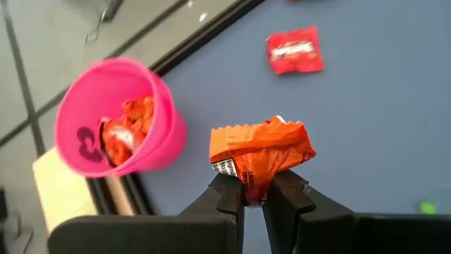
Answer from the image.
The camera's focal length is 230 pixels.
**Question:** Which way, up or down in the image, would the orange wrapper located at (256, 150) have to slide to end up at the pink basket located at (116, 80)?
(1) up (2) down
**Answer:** (1)

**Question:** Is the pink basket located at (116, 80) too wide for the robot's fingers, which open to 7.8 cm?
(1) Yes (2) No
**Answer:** (1)

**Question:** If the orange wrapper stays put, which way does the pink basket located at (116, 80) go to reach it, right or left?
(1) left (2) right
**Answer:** (2)

